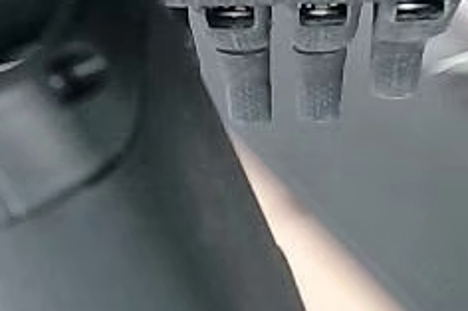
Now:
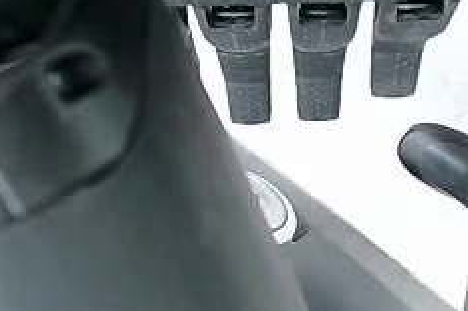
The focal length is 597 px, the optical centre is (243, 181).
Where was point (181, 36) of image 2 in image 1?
on the gripper
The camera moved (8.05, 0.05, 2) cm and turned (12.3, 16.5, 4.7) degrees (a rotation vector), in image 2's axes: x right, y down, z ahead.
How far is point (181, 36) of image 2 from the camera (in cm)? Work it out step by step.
Same point in image 1: it moves with the camera, so can't triangulate
Depth by eye ≈ 7.9 cm
